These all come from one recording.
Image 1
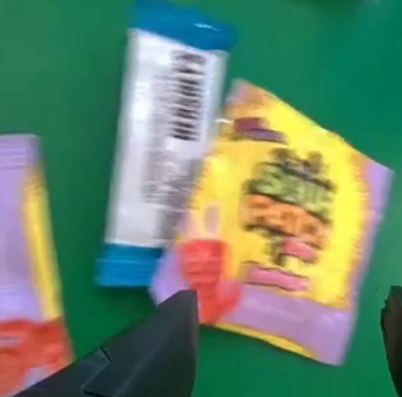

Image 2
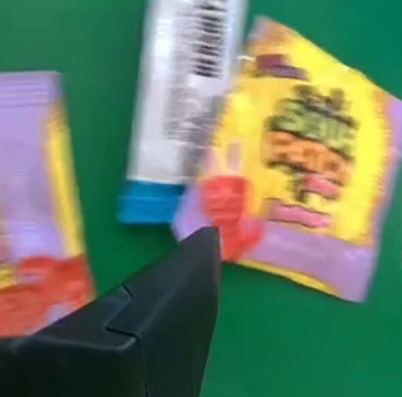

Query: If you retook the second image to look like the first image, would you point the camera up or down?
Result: up
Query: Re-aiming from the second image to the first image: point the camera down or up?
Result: up
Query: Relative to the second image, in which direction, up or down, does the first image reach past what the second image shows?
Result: up
